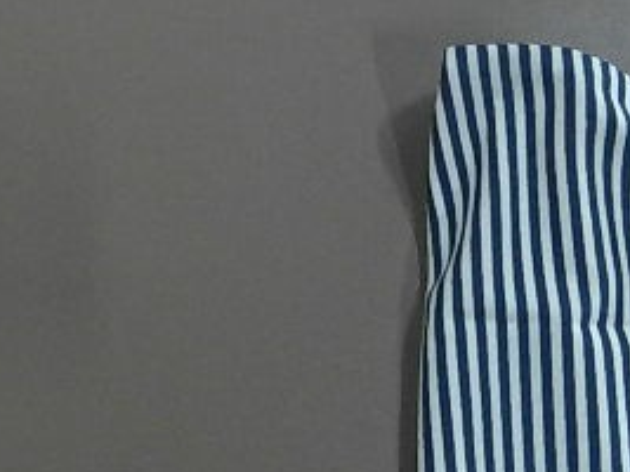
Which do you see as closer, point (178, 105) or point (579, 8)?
point (178, 105)

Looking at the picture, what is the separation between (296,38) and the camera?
366 mm

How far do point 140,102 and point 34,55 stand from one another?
3.9 cm

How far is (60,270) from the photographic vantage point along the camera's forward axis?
0.336 metres

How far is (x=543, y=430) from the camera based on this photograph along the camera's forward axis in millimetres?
338

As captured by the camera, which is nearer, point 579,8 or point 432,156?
point 432,156

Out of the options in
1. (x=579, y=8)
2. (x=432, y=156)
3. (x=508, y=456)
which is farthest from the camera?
(x=579, y=8)

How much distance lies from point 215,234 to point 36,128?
0.220 feet

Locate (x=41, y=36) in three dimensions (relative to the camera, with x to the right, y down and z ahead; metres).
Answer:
(-0.090, -0.066, 0.355)

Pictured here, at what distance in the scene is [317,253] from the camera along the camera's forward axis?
0.347 m

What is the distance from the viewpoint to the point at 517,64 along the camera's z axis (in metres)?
0.357

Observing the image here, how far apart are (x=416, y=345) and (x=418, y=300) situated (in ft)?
0.046

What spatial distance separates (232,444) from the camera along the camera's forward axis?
32.9 centimetres

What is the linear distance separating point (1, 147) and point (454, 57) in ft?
0.488

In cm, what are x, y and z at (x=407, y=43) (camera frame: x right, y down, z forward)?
(3.1, -6.5, 37.0)

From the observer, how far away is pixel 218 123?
354 mm

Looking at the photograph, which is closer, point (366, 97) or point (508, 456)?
point (508, 456)

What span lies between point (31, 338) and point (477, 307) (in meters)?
0.136

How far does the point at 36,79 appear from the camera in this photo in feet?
1.152

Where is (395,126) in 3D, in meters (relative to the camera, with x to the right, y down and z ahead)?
(0.026, -0.036, 0.362)

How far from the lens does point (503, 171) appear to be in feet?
1.161

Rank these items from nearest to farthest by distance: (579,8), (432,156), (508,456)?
(508,456) < (432,156) < (579,8)

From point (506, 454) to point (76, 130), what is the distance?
166mm
